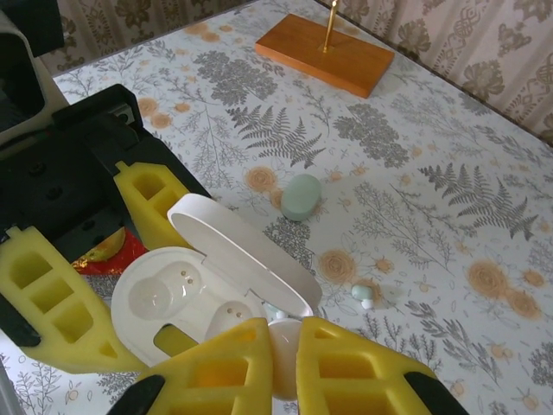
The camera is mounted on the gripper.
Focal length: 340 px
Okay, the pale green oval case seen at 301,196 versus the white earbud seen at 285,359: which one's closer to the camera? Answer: the white earbud
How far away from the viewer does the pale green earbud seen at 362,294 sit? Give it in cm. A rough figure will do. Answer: around 35cm
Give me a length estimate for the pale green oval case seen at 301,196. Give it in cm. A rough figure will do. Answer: around 6cm
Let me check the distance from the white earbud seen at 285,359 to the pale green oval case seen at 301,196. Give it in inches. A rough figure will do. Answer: around 13in
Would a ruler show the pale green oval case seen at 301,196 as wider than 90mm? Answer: no
